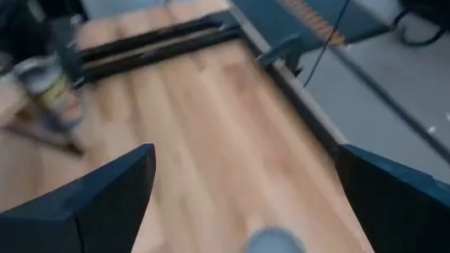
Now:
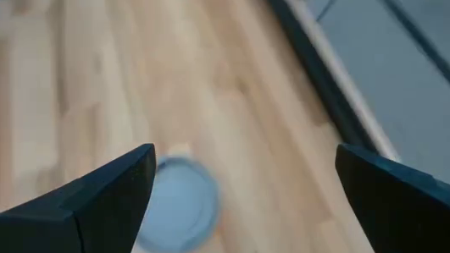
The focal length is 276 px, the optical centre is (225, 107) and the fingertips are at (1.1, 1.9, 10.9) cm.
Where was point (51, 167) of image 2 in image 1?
[160, 247]
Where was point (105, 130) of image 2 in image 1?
[195, 214]
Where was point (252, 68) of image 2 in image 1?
[290, 153]
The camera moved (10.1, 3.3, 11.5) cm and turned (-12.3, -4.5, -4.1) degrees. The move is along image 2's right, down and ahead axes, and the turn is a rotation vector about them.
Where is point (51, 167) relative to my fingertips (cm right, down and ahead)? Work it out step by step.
Same point in image 1: (160, 247)
Lens distortion: small
With the camera's turn undone = (160, 247) rotated by (12.3, 4.5, 4.1) degrees = (180, 174)
Parallax in x = 180 - 51 = 129 px
Pixels from centre = 180 - 225 = -45 px
Depth = (focal length · move right - pixels from centre · move ahead) / parallax = (276 · 10.1 - (-45) · 11.5) / 129 = (2787.6 - (-517.5)) / 129 = 3305.1 / 129 = 25.6 cm
Right of the camera ≈ -16.3 cm
Down from the camera ≈ 5.7 cm
From the fingertips = (right, down, depth) - fingertips = (-16.3, 5.7, 25.6) - (1.1, 1.9, 10.9) = (-17.4, 3.8, 14.7) cm
Would the fingertips close on that exact spot? no
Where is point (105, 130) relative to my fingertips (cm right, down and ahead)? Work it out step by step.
Same point in image 1: (195, 214)
Lens distortion: small
With the camera's turn undone = (195, 214) rotated by (12.3, 4.5, 4.1) degrees = (213, 148)
Parallax in x = 213 - 105 = 108 px
Pixels from centre = 213 - 225 = -12 px
Depth = (focal length · move right - pixels from centre · move ahead) / parallax = (276 · 10.1 - (-12) · 11.5) / 108 = (2787.6 - (-138)) / 108 = 2925.6 / 108 = 27.1 cm
Right of the camera = (x - centre x) · depth / focal length = (105 - 225) · 27.1 / 276 = -11.8 cm
Down from the camera = (y - centre y) · depth / focal length = (130 - 107) · 27.1 / 276 = 2.3 cm
From the fingertips = (right, down, depth) - fingertips = (-11.8, 2.3, 27.1) - (1.1, 1.9, 10.9) = (-12.9, 0.4, 16.2) cm
Would the fingertips close on that exact spot? no
